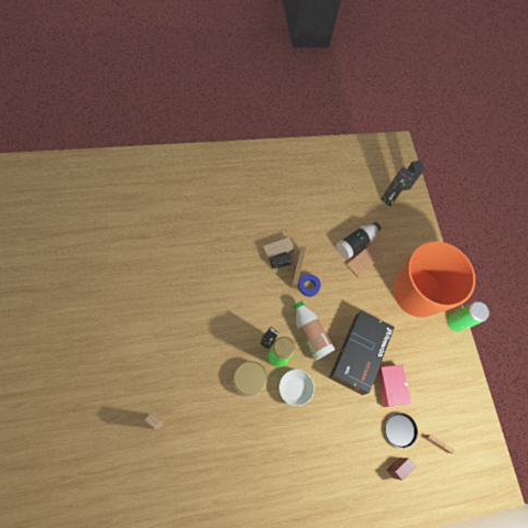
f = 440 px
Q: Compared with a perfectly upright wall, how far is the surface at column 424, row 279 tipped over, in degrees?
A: 90
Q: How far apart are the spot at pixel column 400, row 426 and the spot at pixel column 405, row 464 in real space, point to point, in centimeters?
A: 10.8
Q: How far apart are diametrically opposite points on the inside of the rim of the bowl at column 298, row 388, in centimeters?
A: 8.5
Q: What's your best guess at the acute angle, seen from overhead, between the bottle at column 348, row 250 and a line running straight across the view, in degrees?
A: 37
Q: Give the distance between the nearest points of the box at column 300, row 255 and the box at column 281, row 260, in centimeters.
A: 1.4
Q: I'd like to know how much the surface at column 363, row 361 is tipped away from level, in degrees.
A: 0
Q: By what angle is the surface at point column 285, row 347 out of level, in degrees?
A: 0
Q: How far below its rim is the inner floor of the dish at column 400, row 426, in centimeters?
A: 1.5
